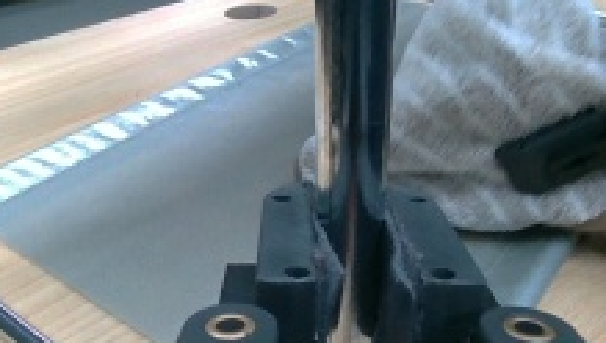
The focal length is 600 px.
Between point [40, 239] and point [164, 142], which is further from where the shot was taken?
point [164, 142]
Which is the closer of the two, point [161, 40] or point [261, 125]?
point [261, 125]
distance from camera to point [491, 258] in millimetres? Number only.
256
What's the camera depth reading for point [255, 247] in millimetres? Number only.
268
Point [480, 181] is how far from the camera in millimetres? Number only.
251
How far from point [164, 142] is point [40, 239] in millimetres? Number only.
101
